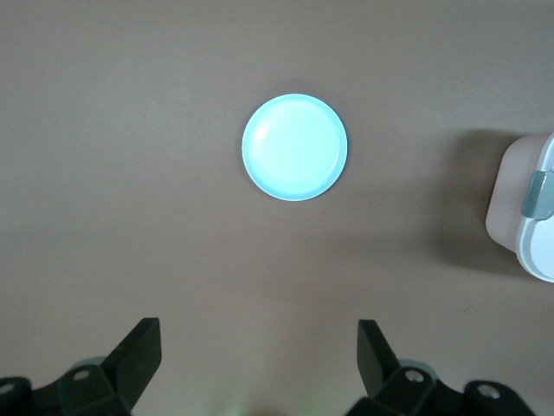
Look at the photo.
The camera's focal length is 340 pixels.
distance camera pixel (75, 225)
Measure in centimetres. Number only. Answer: 65.4
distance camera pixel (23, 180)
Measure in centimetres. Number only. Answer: 64.2
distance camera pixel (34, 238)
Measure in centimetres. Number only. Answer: 66.3
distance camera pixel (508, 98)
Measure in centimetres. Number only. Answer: 57.8
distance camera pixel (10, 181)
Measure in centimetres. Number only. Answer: 64.3
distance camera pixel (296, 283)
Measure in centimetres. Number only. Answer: 65.5
